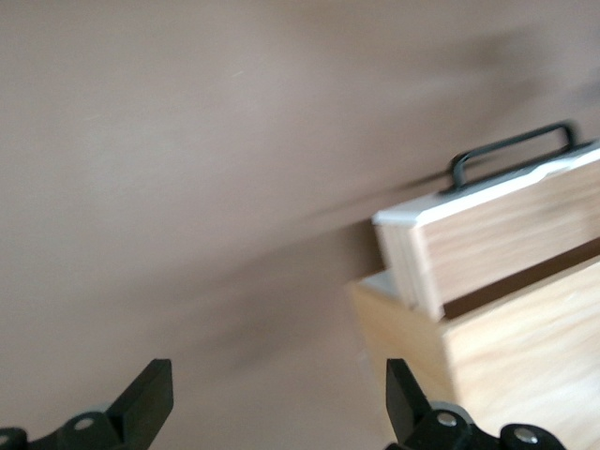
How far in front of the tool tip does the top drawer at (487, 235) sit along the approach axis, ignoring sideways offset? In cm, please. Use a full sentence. To be level with the top drawer at (487, 235), the gripper must still advance 24.3 cm.
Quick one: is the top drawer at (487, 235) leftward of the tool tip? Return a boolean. false
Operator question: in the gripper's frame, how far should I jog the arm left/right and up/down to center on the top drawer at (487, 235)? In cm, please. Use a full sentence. The in-plane displacement from the gripper axis to the top drawer at (487, 235) amounts to 21.6 cm to the right and 3.4 cm up.
